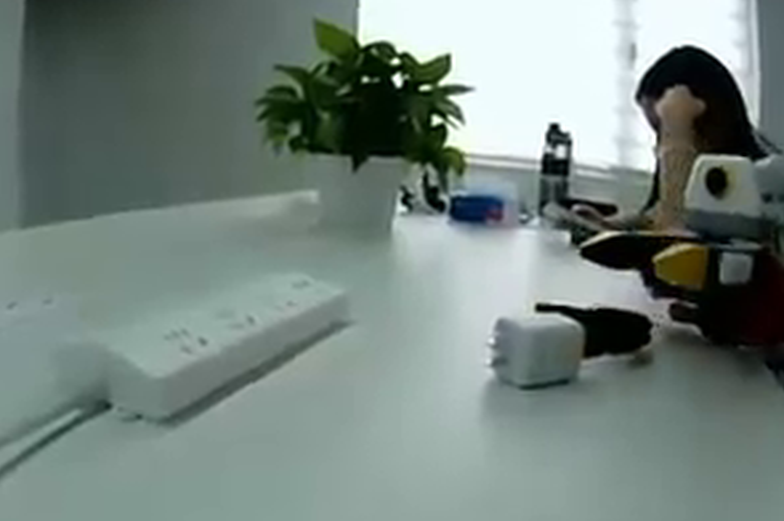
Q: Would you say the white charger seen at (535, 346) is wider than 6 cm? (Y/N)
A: N.
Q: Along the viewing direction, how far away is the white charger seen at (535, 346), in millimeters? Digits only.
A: 306
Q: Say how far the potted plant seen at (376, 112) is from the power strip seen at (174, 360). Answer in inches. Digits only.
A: 27.8
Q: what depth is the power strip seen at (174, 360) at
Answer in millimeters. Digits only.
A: 271
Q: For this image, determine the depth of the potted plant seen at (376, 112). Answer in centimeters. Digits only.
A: 85.1
